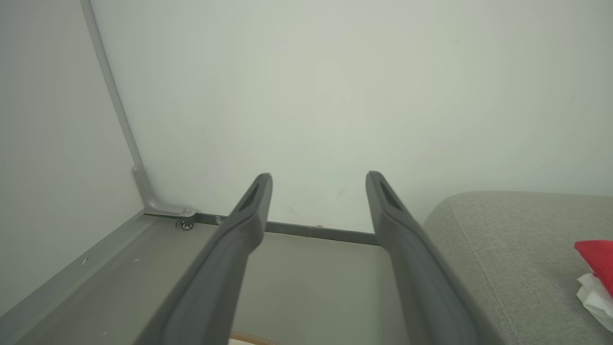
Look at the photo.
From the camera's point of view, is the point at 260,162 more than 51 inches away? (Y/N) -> N.
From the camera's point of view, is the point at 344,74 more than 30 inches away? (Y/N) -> N.
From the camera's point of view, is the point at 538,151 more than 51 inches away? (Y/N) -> N.
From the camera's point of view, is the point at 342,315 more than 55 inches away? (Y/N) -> N.
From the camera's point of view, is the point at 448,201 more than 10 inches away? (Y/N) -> Y.
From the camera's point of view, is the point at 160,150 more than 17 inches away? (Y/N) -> Y.
